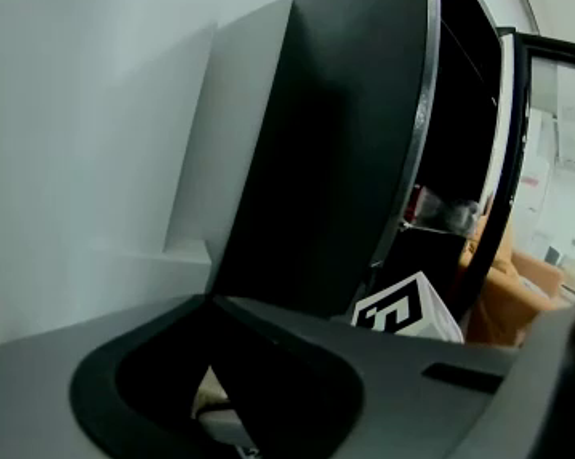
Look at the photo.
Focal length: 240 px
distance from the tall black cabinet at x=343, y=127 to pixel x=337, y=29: 18.4 cm
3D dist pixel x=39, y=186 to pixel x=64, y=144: 8.9 cm
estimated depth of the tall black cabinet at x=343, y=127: 33.9 cm
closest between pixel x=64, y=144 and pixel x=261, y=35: Pixel x=64, y=144
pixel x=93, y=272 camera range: 37.0 cm
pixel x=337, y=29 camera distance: 33.8 cm
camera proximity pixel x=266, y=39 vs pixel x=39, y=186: Pixel x=39, y=186
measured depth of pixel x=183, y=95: 34.7 cm
